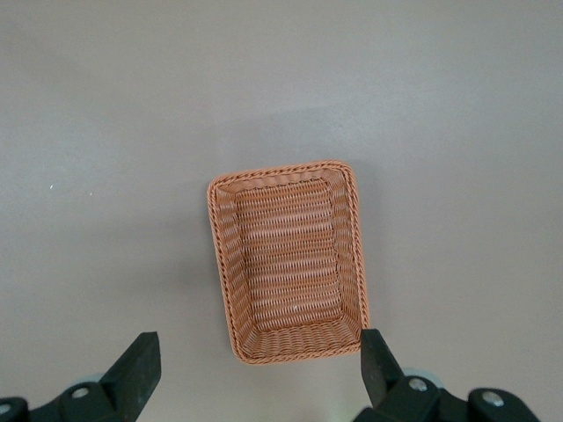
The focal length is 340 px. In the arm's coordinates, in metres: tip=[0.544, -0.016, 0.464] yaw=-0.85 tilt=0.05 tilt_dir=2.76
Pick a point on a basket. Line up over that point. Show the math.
Basket: pixel (286, 221)
Where the gripper would land: (285, 212)
Error right in the picture ≈ 0.002 m
Error up in the picture ≈ -0.015 m
Picture right, in the arm's axes = (cos(yaw), sin(yaw)) = (cos(-0.85), sin(-0.85)) = (0.660, -0.751)
Picture up, in the arm's axes = (-sin(yaw), cos(yaw)) = (0.751, 0.660)
Move = error right × picture right + error up × picture up = 0.002 × (0.660, -0.751) + (-0.015) × (0.751, 0.660) = (-0.010, -0.011) m
New position = tip + move = (0.544, -0.016) + (-0.010, -0.011) = (0.534, -0.027) m
Length of the move = √((-0.010)² + (-0.011)²) = 0.015 m
Lined up to begin with (within 0.02 m)? 0.015 < 0.02, so yes
